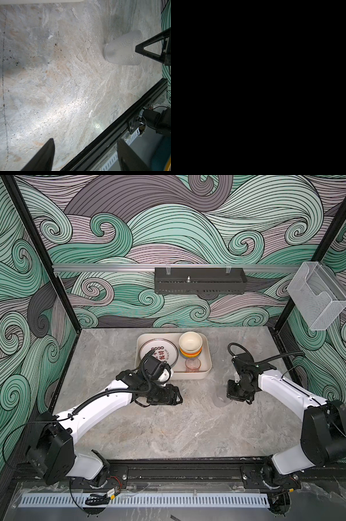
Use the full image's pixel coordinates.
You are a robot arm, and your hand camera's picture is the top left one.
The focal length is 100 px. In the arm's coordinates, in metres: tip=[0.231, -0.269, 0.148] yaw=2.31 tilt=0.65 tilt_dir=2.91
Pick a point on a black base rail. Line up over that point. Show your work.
Black base rail: pixel (114, 124)
Spot straight below the gripper: (50, 106)
Error right in the image ≈ 0.229 m
Error up in the image ≈ -0.103 m
Image right, in the arm's axes = (cos(yaw), sin(yaw)) = (cos(2.31), sin(2.31)) = (-0.674, 0.739)
Image up, in the arm's axes = (-sin(yaw), cos(yaw)) = (-0.739, -0.674)
Move = error right × image right + error up × image up = 0.229 × (-0.674, 0.739) + (-0.103) × (-0.739, -0.674) = (-0.078, 0.239) m
Target = tip + move = (0.231, -0.269) + (-0.078, 0.239) = (0.153, -0.030) m
Distance to move = √((-0.078)² + 0.239²) = 0.251 m
Already lined up (within 0.02 m)? 0.251 ≥ 0.02, so no
